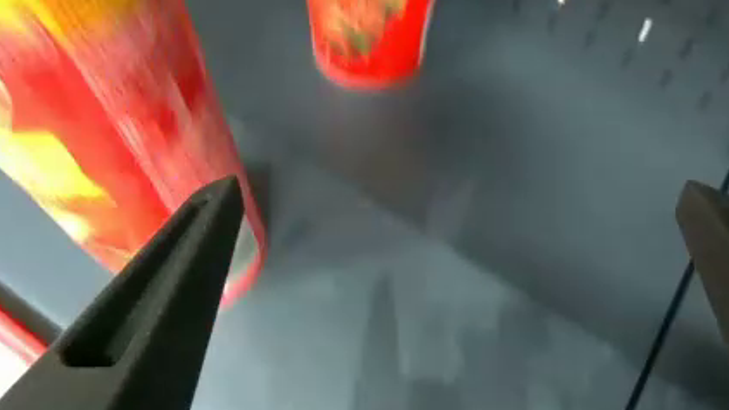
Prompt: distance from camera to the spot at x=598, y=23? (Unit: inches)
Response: roughly 12.9 in

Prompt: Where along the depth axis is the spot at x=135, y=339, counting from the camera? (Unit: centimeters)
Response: roughly 8.0 cm

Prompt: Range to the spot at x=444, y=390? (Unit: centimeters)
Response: roughly 26.0 cm

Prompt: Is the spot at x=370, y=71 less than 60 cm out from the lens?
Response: yes

